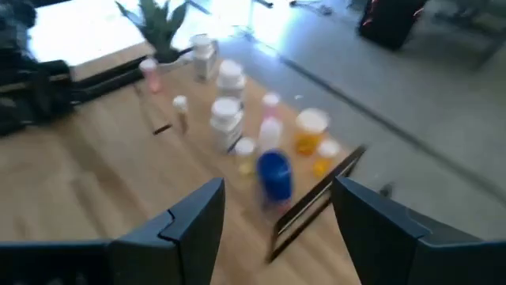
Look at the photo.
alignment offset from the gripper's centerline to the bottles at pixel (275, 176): Right by 0.010m, down by 0.088m.
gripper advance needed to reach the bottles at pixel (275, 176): 0.175m.
